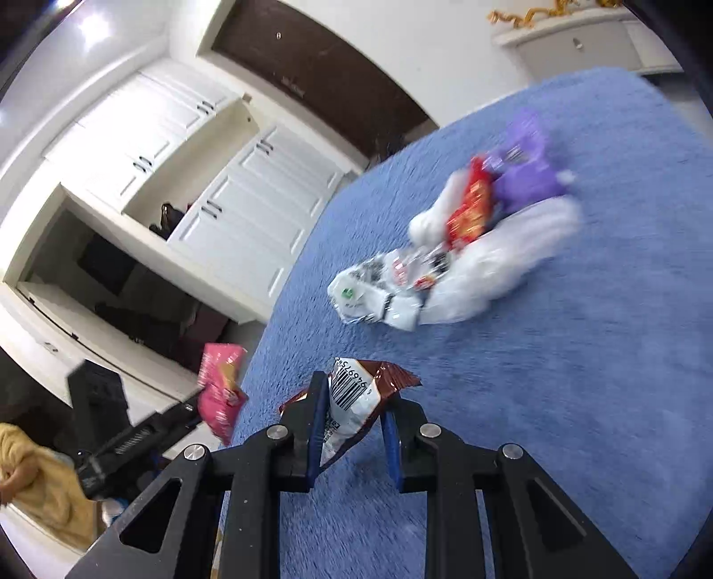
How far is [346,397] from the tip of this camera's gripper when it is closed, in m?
0.029

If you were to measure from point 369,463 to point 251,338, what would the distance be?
223.9 centimetres

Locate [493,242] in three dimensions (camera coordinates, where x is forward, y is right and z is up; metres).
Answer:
(0.119, 0.069, 0.033)

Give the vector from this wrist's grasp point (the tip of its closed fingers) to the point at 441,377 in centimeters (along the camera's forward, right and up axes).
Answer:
(1.6, 4.9, -0.1)

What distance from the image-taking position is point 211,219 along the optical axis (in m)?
1.526

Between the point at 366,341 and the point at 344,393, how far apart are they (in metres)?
0.114

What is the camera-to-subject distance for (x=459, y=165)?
0.234 meters

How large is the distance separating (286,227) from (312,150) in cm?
84.6

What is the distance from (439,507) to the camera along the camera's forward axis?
0.048 m

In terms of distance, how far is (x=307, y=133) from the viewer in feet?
6.493

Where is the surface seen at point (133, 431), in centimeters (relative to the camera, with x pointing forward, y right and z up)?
(12.9, -14.9, -8.3)

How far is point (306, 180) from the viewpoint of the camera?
79.99 inches

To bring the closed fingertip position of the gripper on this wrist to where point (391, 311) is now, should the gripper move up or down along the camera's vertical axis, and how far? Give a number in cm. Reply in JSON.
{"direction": "up", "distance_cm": 3.6}

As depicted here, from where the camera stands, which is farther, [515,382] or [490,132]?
[490,132]

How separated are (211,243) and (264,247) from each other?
371 mm

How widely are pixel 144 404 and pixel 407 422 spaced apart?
1.594m

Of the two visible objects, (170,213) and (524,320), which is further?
(170,213)

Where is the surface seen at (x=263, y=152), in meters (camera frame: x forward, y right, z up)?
(1.795, -0.688, 1.224)

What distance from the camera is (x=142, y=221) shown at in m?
1.367

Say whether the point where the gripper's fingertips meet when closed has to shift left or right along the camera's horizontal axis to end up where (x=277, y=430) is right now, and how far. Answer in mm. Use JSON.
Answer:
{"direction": "left", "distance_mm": 25}

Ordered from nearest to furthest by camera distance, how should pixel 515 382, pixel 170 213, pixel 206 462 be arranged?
pixel 206 462 < pixel 515 382 < pixel 170 213

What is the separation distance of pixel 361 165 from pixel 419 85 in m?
1.205

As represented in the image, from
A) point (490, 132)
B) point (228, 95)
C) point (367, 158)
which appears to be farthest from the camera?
point (367, 158)

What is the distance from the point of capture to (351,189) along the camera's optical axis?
0.466 metres

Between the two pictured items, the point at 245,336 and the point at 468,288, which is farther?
the point at 245,336

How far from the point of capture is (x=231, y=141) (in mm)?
1856

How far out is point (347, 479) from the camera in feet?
0.506
